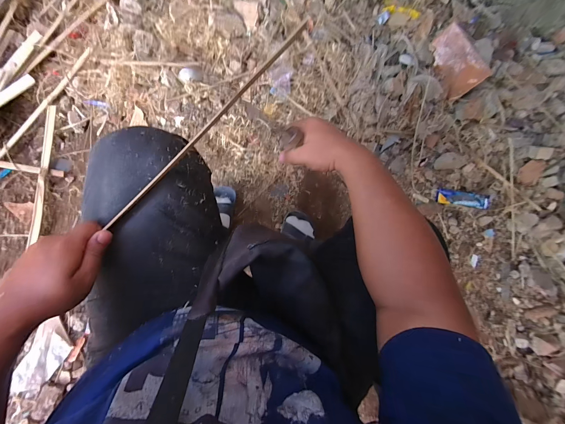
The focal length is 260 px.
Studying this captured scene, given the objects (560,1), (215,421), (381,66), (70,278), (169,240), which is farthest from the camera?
(560,1)

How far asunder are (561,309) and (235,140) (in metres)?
1.186

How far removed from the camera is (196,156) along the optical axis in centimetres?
40.5

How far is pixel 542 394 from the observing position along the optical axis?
0.821 metres

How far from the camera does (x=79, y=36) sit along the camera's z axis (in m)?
0.748

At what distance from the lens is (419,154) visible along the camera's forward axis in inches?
34.58

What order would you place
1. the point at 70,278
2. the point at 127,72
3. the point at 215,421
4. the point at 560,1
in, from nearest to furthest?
the point at 215,421
the point at 70,278
the point at 127,72
the point at 560,1

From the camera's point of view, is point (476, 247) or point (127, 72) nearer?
point (127, 72)

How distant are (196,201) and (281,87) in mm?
579

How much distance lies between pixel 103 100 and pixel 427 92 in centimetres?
97.3

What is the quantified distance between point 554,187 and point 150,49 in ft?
4.680

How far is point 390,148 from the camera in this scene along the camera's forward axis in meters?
0.891

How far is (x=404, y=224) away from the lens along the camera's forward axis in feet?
1.039

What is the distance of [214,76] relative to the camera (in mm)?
802

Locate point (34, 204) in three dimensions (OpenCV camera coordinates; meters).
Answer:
(-0.676, -0.020, 0.717)

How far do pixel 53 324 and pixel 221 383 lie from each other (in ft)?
2.205

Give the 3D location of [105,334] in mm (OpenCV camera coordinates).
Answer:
(-242, 167, 359)

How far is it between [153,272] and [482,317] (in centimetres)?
99.0

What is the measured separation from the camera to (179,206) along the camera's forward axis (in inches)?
14.49

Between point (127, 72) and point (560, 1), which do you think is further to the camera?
point (560, 1)

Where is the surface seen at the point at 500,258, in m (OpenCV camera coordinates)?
(0.735, 0.157, 0.889)

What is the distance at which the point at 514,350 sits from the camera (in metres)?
0.850

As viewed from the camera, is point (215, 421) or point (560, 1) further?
point (560, 1)
